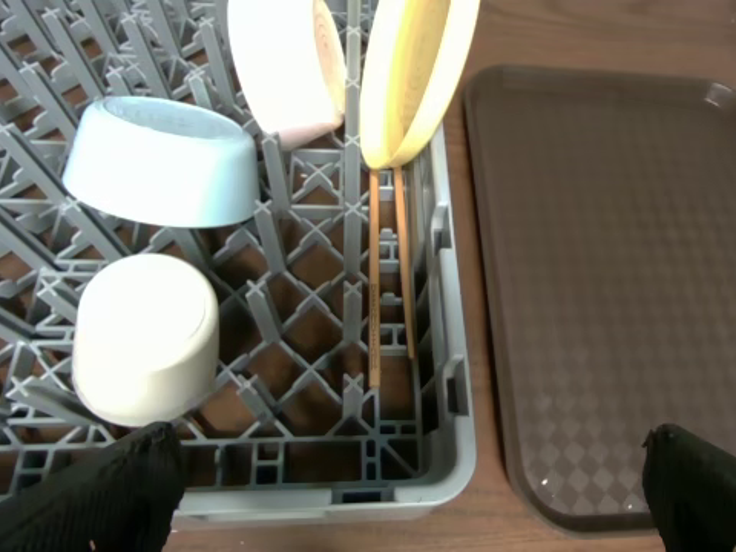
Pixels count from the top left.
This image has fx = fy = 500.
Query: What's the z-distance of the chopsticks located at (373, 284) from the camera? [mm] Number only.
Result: 360
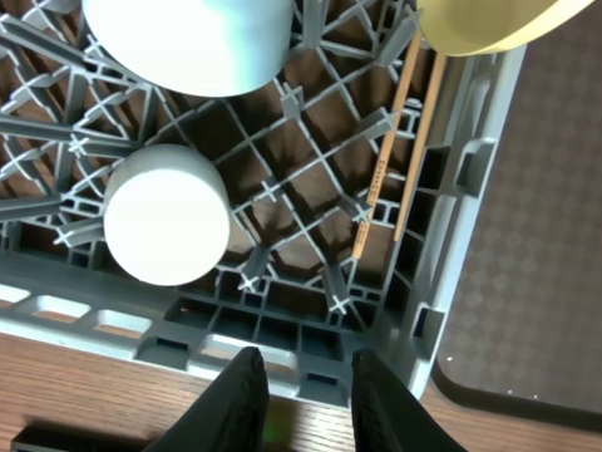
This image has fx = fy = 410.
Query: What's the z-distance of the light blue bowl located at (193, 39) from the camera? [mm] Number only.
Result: 196
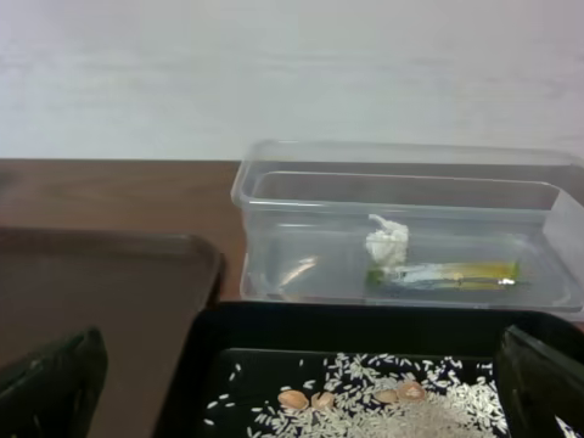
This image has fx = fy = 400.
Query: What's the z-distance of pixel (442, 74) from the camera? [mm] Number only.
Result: 543
